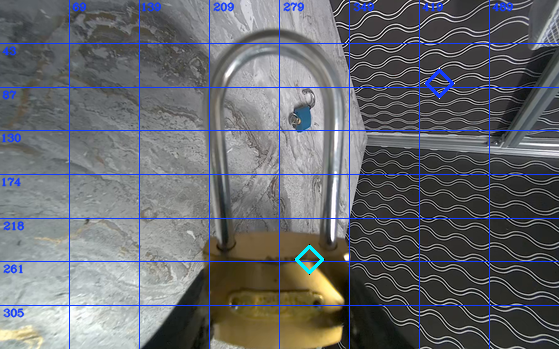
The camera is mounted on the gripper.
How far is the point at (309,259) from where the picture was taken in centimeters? About 7.6 centimeters.
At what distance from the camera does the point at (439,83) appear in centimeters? About 53.9 centimeters.
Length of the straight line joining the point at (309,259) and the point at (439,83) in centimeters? About 67.3 centimeters.
